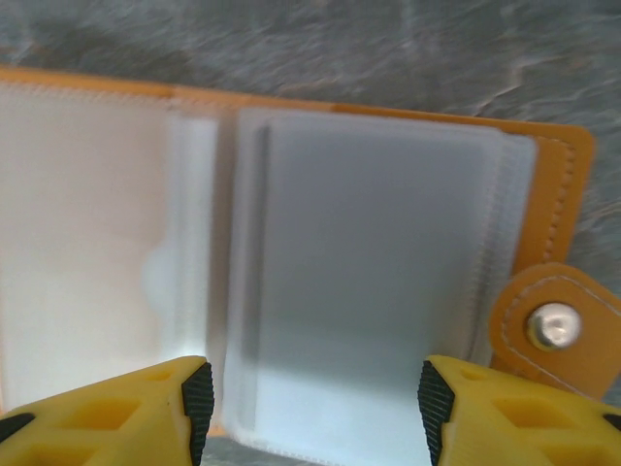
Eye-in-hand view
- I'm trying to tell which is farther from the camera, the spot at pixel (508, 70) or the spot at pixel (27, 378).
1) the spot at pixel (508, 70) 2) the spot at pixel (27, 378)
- 2
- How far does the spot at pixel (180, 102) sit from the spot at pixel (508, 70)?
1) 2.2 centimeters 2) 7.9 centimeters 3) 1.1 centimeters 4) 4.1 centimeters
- 2
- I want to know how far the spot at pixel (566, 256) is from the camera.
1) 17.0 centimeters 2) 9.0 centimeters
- 2
